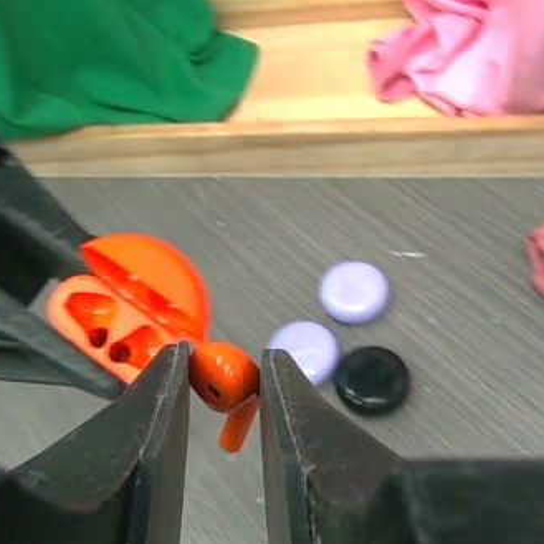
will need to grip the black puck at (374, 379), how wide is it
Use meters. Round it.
0.05 m
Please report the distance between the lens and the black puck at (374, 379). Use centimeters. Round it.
42 cm
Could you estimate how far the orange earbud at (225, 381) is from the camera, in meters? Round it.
0.14 m
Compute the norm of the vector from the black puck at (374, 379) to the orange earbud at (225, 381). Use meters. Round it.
0.30 m
